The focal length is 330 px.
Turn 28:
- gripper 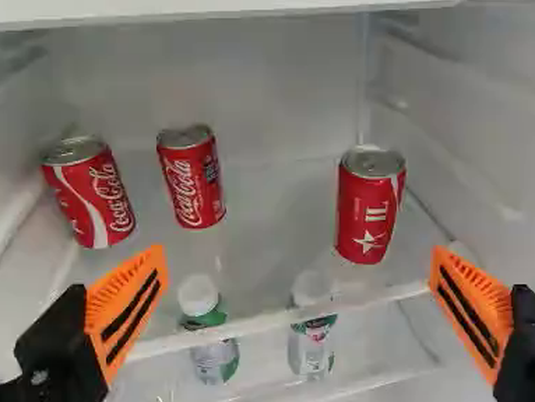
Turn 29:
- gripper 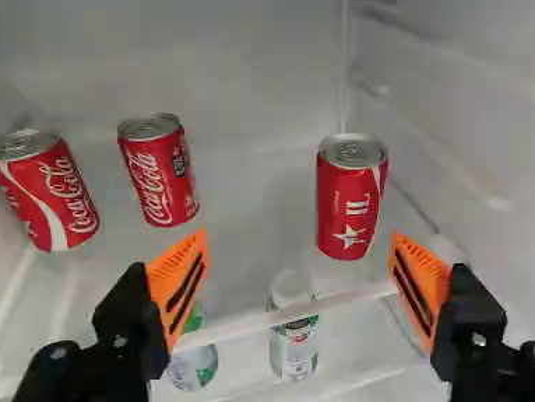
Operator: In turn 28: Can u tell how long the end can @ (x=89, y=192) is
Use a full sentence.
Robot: Tip to tip, the end can @ (x=89, y=192) measures about 111 millimeters.
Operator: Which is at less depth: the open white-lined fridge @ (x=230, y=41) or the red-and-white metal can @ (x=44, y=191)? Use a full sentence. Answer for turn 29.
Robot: From the camera's viewpoint, the closer of the open white-lined fridge @ (x=230, y=41) and the red-and-white metal can @ (x=44, y=191) is the red-and-white metal can.
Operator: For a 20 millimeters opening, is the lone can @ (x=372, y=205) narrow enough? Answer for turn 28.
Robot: no
